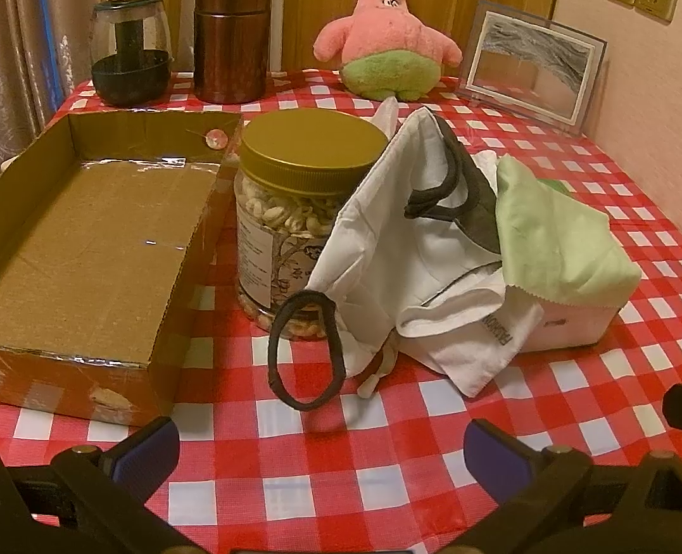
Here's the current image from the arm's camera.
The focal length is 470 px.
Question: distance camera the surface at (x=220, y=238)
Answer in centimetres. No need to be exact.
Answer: 41 centimetres

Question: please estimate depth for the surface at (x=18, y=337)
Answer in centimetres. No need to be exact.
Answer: 29 centimetres

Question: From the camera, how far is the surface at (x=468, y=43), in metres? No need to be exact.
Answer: 0.69 metres

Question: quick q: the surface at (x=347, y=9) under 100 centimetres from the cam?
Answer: yes

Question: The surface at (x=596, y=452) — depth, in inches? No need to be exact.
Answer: 11 inches

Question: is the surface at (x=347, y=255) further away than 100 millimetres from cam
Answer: yes

